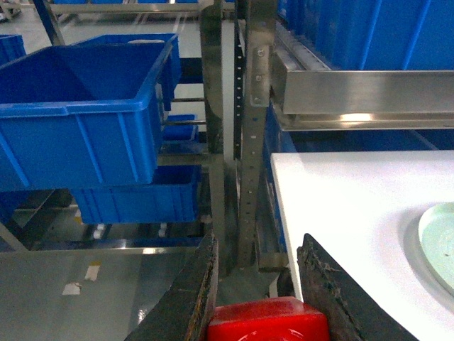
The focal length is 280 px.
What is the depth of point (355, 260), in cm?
40.0
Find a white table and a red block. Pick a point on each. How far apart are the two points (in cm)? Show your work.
White table: pixel (355, 206), depth ≈ 47.6 cm
Red block: pixel (269, 322), depth ≈ 7.3 cm
Offset in the image plane ≈ 19.8 cm
Depth offset = 47.6 - 7.3 = 40.3 cm
Straight-line distance = √(offset in the image plane² + depth offset²) = √(19.8² + 40.3²) = 44.9 cm
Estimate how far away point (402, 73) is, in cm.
41.5
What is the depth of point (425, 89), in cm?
42.6
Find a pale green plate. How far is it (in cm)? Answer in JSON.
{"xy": [440, 245], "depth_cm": 41.3}
